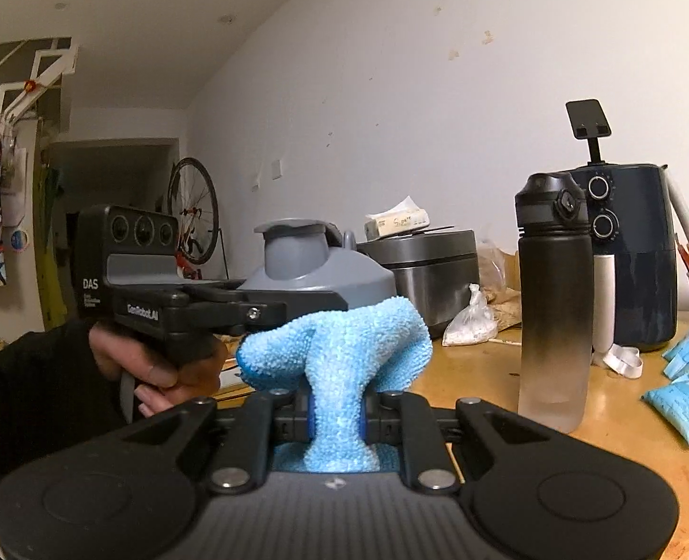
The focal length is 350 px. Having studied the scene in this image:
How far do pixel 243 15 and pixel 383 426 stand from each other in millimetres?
2225

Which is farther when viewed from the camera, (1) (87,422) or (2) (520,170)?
(2) (520,170)

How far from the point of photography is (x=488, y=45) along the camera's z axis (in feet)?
2.823

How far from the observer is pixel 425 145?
3.635ft

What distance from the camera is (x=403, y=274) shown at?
2.082 ft

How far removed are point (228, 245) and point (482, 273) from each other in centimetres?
181.8

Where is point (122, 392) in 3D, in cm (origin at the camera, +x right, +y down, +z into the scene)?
(-16.8, 8.5, 21.8)

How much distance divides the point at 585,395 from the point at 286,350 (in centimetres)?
31.1

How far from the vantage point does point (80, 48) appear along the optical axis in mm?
1338

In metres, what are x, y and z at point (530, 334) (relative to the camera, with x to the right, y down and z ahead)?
(0.171, 0.049, 0.289)

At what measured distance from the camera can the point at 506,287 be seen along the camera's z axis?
0.766 meters

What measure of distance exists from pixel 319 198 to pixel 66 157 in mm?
2486

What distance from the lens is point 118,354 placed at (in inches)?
7.54

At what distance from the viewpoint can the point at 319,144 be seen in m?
1.477

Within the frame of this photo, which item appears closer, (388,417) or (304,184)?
(388,417)

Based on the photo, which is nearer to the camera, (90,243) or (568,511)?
(568,511)

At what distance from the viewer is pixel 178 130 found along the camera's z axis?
100.81 inches

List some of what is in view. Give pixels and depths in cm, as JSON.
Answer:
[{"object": "blue cloth", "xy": [335, 350], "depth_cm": 10.8}]
